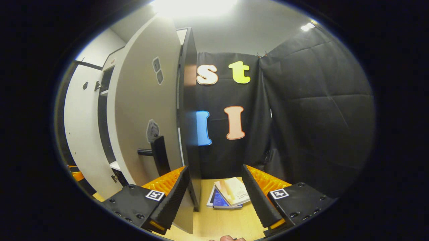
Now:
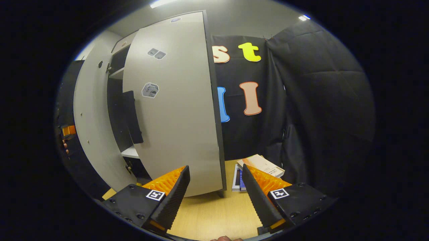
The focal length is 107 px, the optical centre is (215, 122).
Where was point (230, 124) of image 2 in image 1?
[211, 147]
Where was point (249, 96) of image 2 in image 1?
[233, 121]
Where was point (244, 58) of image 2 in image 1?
[233, 79]
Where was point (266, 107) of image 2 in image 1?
[250, 132]
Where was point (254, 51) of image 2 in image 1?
[245, 71]
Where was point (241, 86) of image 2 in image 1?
[225, 110]
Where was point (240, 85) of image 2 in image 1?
[225, 109]
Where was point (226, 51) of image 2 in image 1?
[215, 71]
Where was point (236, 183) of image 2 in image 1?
[211, 201]
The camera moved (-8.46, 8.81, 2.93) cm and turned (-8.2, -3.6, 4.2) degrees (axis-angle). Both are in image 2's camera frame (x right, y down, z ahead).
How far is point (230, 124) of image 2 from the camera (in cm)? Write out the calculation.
Same point in image 1: (211, 147)
Lens distortion: small
With the camera's turn undone = (211, 147) rotated by (8.2, 3.6, -4.2) degrees = (219, 131)
Shift in x = 219 - 230 = -11 px
Pixels from centre = 219 - 215 = 4 px
Depth = (focal length · move right - pixels from centre · move ahead) / shift = (107 · (-8.46) - 4 · 2.93) / (-11) = (-905.22 - 11.72) / (-11) = -916.94 / (-11) = 83.4 cm
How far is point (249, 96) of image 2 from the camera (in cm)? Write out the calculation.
Same point in image 1: (233, 121)
Lens distortion: too large to triangulate
Depth ≈ 81.5 cm
